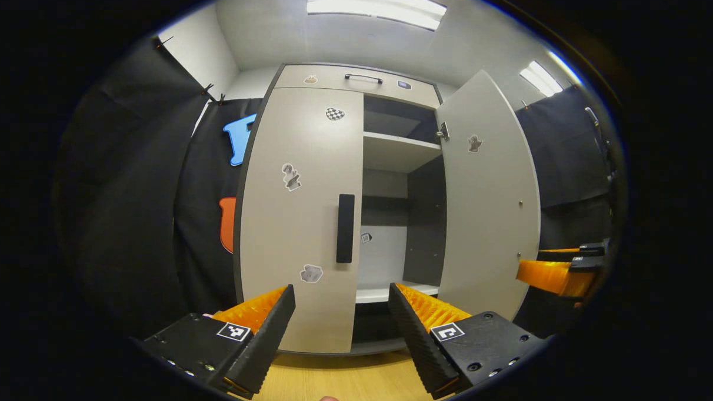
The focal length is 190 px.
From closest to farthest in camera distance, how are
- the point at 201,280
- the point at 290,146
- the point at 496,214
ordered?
the point at 496,214
the point at 290,146
the point at 201,280

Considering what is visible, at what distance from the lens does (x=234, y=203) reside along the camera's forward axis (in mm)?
687

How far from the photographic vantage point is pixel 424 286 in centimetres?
45.1

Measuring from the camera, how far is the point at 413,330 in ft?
0.25

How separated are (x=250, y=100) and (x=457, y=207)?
112.3 cm

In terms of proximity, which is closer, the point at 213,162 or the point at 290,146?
the point at 290,146

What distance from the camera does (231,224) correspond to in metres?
0.66

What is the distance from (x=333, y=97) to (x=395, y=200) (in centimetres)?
43.9

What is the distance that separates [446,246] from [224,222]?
0.81m

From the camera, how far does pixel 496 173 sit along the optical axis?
0.27 meters

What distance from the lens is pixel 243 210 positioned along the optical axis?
304mm

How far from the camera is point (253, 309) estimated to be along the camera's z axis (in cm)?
8.7

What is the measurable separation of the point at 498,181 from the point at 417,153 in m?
0.26

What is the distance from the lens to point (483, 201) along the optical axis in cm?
30.1

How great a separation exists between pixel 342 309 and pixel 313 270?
113 millimetres

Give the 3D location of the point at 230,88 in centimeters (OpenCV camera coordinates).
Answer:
(-82.1, -86.6, 82.7)

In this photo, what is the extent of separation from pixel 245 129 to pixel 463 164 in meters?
0.93

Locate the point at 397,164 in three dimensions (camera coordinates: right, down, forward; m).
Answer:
(0.133, -0.133, 0.588)

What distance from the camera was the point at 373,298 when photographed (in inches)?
14.32

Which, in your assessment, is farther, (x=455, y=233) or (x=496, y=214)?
(x=455, y=233)

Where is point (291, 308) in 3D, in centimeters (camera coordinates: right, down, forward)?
(-5.3, 10.2, 12.4)

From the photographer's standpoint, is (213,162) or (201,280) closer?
(201,280)

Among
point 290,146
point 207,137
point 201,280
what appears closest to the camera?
point 290,146
